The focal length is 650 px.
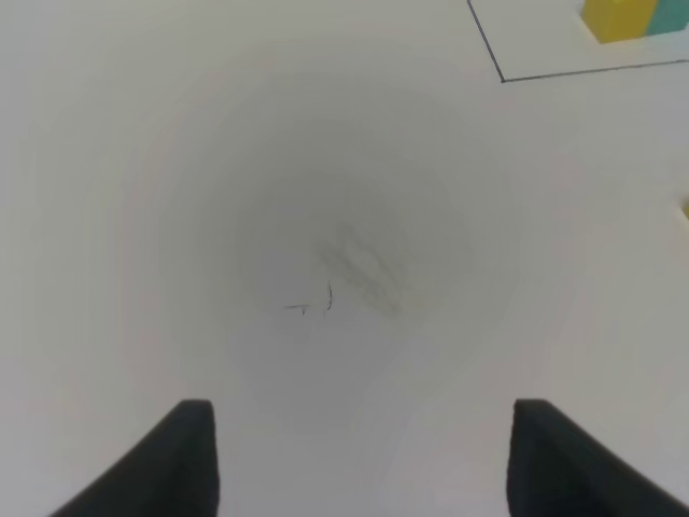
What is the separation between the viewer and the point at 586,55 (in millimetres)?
469

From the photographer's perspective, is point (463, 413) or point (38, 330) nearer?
point (463, 413)

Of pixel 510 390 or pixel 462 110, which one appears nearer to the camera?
pixel 510 390

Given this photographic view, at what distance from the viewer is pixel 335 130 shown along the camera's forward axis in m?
0.434

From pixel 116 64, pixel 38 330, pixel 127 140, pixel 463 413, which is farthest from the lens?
pixel 116 64

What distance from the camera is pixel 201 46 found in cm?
48.6

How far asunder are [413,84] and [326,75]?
0.203 feet

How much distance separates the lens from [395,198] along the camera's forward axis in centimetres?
40.1

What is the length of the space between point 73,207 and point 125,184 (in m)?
0.033

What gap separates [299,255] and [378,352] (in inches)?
2.99

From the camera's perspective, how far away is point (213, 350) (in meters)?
0.346

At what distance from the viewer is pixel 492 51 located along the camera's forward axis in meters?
0.475

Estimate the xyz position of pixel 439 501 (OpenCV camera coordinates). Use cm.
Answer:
(4.4, 11.2, 30.0)

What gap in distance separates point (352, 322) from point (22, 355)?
0.573ft

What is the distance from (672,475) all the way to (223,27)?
414 mm

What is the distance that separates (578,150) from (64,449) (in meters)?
0.341

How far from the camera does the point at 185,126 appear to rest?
440mm

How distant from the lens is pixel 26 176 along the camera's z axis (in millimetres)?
419

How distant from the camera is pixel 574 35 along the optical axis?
1.580 ft

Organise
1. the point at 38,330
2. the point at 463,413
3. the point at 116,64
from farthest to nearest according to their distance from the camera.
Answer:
1. the point at 116,64
2. the point at 38,330
3. the point at 463,413

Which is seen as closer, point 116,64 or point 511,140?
point 511,140

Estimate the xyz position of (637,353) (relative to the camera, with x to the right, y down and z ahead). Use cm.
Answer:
(15.1, 5.0, 33.8)

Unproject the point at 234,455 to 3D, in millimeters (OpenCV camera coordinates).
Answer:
(-52, 95, 315)
